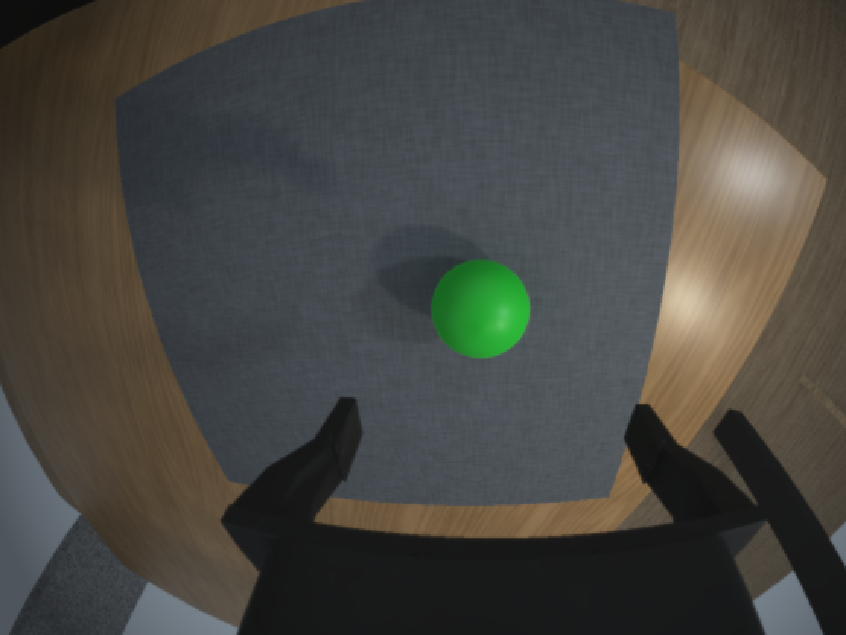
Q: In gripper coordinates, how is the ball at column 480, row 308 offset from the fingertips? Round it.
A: 0.00 metres left / 0.00 metres up / 0.08 metres forward
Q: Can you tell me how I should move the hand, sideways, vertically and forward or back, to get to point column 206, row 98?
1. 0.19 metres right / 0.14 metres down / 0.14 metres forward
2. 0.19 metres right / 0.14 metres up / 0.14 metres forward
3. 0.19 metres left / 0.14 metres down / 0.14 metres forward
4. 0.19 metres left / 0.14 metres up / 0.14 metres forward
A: 4.
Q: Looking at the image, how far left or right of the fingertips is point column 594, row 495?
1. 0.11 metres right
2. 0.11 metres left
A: 1.
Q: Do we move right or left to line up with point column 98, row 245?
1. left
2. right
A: 1.
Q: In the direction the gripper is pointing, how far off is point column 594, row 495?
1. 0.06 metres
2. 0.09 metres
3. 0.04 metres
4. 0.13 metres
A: 4.
